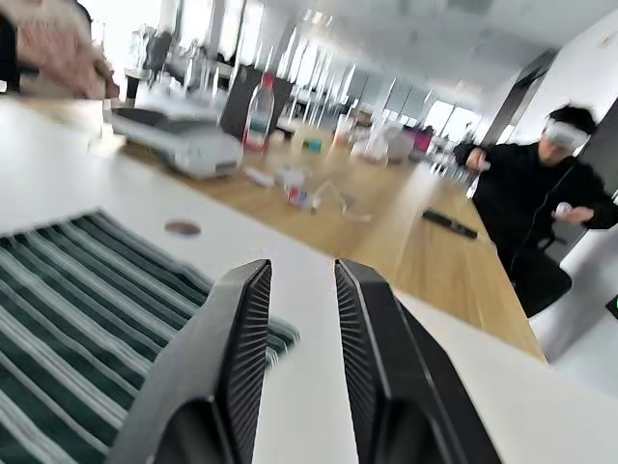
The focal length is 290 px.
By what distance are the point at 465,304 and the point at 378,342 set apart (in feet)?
1.708

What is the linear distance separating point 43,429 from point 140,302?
12.7 centimetres

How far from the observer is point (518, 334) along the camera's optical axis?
0.470 m

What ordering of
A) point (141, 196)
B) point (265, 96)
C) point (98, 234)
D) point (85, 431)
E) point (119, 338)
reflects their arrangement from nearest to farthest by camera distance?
point (85, 431)
point (119, 338)
point (98, 234)
point (141, 196)
point (265, 96)

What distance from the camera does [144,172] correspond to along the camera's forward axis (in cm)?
55.4

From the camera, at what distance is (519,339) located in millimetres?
460

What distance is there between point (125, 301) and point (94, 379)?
3.43 inches

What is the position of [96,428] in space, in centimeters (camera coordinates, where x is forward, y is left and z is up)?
(19.1, 13.8, -11.7)

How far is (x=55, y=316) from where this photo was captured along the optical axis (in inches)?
9.87

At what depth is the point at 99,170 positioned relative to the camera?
506mm

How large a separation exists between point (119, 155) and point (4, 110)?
283 millimetres

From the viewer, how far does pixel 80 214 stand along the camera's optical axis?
38.4 cm

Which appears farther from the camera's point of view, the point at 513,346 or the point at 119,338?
the point at 513,346

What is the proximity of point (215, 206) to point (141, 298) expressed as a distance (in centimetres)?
26.3

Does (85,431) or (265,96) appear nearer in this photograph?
(85,431)

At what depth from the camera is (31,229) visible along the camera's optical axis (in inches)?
13.03

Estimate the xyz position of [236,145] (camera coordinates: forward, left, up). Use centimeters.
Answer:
(64.1, 15.5, 22.8)

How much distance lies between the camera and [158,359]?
60 mm

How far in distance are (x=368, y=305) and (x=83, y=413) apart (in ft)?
0.754

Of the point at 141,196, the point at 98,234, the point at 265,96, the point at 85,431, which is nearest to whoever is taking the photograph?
the point at 85,431

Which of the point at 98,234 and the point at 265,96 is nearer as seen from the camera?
the point at 98,234

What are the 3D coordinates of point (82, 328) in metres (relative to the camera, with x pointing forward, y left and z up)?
(0.249, 0.191, -0.066)

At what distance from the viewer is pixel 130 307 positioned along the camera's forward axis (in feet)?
0.927
